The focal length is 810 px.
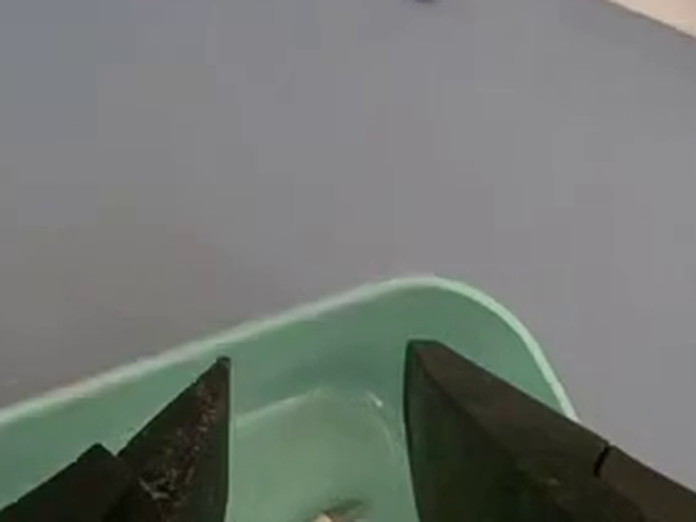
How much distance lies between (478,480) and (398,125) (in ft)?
0.662

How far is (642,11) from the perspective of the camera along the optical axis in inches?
13.02

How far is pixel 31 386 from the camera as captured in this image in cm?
20.2

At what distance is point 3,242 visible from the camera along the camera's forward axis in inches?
8.31

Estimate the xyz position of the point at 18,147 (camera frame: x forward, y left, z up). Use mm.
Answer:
(222, 96, 33)

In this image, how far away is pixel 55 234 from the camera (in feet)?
0.714

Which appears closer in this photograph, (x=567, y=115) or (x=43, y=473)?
(x=43, y=473)

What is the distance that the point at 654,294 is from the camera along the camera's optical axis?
0.940 feet

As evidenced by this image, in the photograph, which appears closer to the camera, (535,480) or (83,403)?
(535,480)

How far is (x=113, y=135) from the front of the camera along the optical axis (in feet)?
0.768

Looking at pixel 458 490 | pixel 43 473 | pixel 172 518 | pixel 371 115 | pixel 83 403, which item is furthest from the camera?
pixel 371 115

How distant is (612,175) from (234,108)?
13.7 cm

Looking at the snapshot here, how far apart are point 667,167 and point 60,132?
21.4 cm

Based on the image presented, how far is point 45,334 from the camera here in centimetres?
20.7

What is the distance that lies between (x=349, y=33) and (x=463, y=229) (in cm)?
7.8

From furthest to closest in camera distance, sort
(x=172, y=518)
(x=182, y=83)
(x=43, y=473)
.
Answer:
(x=182, y=83), (x=43, y=473), (x=172, y=518)

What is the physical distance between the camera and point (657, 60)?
12.89 inches

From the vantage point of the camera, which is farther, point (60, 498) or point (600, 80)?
point (600, 80)

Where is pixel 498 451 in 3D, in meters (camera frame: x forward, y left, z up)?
(0.078, -0.014, -0.018)

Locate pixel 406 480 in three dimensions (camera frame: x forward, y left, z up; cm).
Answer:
(22.4, -1.5, -5.9)

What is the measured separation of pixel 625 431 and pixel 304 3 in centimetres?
17.3

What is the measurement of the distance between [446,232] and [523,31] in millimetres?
93

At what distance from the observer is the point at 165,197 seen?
9.20 inches
